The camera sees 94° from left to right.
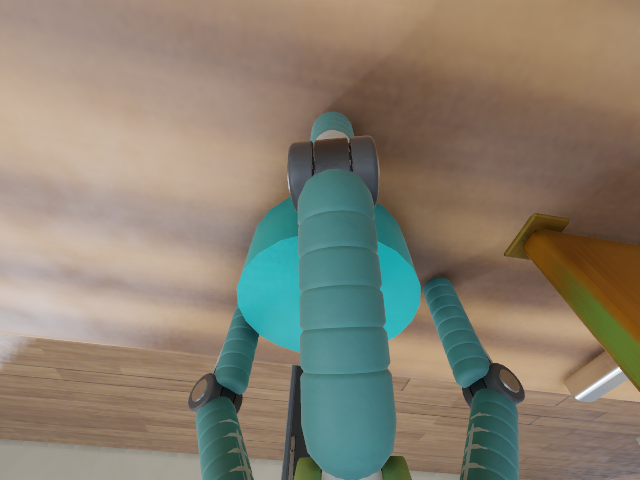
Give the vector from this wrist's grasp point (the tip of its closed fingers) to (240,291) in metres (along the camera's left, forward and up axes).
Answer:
(0.039, -0.020, -0.013)

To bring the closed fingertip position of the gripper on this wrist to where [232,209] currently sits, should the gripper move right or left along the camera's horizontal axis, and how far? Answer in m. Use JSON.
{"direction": "left", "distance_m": 0.045}

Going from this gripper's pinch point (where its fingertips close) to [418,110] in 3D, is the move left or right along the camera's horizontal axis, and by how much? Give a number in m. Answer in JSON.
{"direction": "right", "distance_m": 0.023}

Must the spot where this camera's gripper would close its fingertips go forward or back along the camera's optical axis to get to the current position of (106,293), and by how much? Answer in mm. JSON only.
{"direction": "forward", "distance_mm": 23}

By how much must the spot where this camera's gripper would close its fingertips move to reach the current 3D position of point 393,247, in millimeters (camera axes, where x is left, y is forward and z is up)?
(-15, -33, 4)

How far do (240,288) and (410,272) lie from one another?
0.202 ft

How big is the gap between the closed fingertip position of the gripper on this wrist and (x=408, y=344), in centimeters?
8.4

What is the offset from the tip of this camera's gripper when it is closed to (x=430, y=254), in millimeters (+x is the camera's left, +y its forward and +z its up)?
(-41, 4, 0)

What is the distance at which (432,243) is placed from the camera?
0.132 meters

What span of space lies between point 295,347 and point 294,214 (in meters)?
0.063

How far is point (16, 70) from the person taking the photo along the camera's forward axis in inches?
3.68

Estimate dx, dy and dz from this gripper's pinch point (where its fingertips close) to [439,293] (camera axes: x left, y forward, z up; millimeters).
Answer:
(-45, 3, -18)

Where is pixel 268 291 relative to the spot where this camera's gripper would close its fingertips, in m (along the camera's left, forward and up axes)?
(0.028, -0.021, -0.013)

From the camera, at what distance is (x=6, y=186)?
0.118m

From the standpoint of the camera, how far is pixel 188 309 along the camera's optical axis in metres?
0.162

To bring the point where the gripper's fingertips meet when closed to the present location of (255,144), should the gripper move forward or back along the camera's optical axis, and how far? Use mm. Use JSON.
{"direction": "back", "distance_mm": 26}

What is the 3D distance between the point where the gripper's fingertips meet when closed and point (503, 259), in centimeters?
7.5

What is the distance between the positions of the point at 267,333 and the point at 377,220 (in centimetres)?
6.6

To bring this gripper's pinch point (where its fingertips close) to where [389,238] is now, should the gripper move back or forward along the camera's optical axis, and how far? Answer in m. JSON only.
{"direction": "back", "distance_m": 0.029}

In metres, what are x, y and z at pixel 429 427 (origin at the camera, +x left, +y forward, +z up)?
(-0.769, 2.109, -1.317)
